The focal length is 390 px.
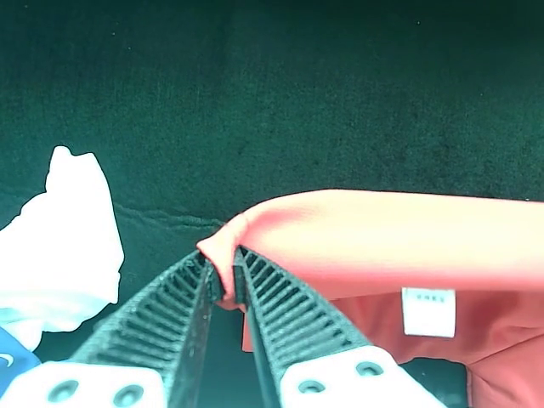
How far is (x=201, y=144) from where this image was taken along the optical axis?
1.081 ft

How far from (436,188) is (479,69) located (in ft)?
0.35

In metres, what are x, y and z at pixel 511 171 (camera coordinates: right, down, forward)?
(0.199, -0.022, 0.311)

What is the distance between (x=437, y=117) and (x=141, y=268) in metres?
0.27

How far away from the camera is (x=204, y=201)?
1.056ft

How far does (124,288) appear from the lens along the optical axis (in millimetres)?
314

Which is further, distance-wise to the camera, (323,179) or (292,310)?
(323,179)

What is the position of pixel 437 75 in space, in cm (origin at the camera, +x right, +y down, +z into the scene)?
(14.6, -10.3, 32.4)

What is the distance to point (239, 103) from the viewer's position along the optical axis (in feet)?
1.09

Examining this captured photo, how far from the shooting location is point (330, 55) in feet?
1.09

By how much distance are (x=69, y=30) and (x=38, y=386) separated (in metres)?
0.36

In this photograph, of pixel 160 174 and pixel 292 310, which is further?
pixel 160 174

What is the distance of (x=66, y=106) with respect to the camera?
1.114 ft

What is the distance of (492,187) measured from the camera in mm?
310

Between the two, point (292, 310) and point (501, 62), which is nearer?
point (292, 310)

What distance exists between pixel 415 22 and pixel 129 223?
0.30 metres

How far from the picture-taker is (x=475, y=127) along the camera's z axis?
0.32 metres
